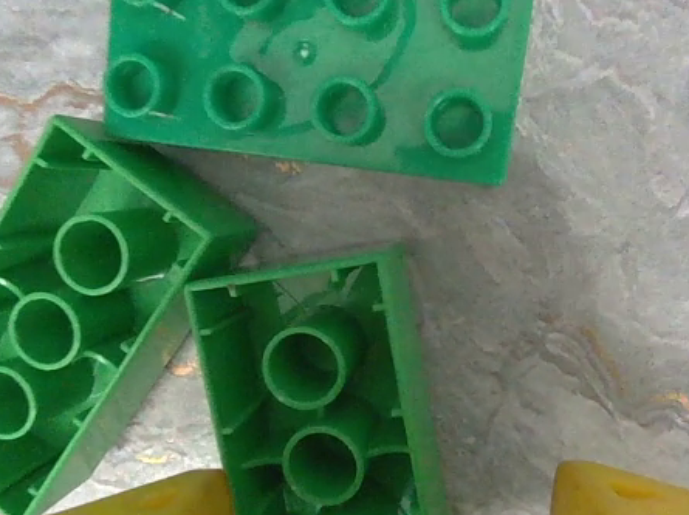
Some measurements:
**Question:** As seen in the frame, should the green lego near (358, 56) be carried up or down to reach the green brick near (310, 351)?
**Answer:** down

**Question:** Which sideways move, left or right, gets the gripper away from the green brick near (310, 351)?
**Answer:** right

